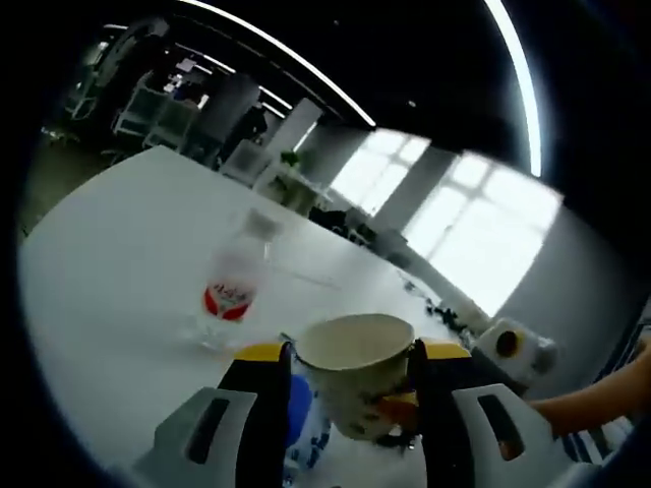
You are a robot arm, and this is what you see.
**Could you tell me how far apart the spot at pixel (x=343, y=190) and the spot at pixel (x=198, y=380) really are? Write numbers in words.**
Four hundred thirty-four centimetres

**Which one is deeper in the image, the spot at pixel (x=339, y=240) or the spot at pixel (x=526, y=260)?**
The spot at pixel (x=526, y=260)

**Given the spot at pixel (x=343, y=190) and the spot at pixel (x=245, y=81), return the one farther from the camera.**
The spot at pixel (x=343, y=190)

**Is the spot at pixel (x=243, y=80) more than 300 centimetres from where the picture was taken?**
No

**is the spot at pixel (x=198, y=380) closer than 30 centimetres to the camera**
Yes

